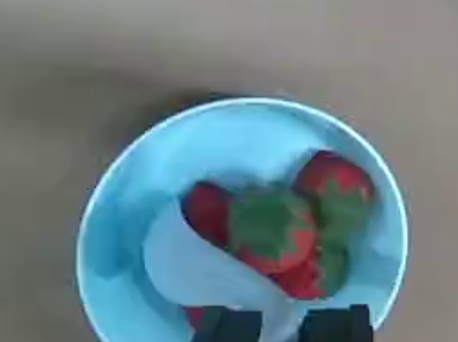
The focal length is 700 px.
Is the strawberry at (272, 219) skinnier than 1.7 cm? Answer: No.
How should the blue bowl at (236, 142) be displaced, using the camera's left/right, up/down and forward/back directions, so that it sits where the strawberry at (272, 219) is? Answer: Right: 1.6 cm / down: 2.8 cm / back: 1.9 cm.
